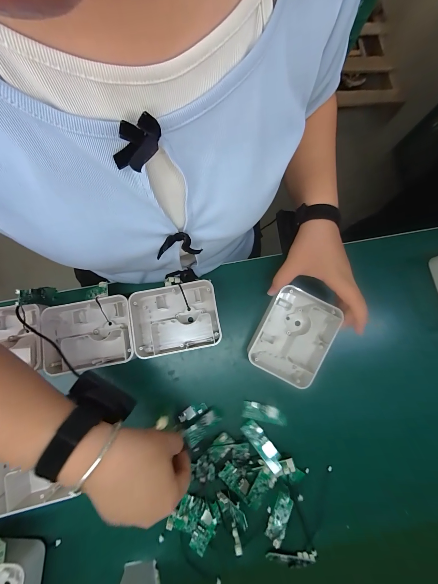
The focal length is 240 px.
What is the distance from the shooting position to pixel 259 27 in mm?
155

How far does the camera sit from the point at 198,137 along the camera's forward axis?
0.625ft

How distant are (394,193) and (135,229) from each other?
1.400 m

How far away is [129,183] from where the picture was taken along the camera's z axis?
194mm

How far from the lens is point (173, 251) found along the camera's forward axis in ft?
0.886

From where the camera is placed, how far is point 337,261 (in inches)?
12.26

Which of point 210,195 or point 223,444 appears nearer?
point 210,195

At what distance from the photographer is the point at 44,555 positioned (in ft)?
1.050

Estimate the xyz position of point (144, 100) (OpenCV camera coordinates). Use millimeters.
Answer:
(-50, -128, 158)

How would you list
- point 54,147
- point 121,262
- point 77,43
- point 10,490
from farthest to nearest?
point 10,490 → point 121,262 → point 54,147 → point 77,43

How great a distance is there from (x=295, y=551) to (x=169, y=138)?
0.532 meters

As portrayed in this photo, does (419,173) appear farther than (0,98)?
Yes

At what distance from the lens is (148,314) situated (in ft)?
1.246

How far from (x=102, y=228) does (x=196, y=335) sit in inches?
8.27

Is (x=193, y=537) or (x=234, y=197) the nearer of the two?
(x=234, y=197)

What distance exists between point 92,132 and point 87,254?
0.120 meters

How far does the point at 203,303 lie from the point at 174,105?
261mm

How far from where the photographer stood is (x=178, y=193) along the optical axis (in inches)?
8.75

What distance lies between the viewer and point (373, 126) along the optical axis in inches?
48.28

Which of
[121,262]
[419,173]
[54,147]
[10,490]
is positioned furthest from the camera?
[419,173]

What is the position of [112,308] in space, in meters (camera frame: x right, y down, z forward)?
(-0.169, 0.026, 0.373)

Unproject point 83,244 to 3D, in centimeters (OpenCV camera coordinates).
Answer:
(-13.5, -4.8, 23.5)

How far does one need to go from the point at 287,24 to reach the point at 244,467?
18.77 inches
